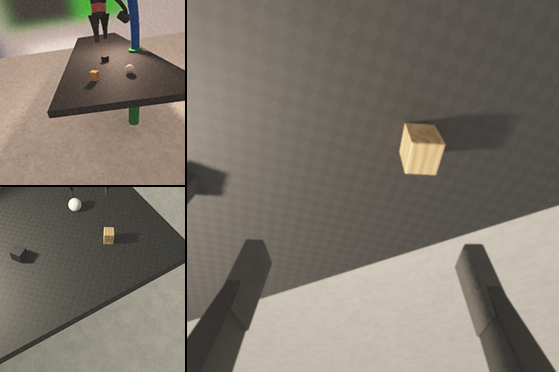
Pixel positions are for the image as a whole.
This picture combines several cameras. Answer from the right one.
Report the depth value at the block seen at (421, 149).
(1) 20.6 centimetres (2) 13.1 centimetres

1

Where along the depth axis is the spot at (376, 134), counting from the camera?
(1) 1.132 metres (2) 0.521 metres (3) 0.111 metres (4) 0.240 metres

4

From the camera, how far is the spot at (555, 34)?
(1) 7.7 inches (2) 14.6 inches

1

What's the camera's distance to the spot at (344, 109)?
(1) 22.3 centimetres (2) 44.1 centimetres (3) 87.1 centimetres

1

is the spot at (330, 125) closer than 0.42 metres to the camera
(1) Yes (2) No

1

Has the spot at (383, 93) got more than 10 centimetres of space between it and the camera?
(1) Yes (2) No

1

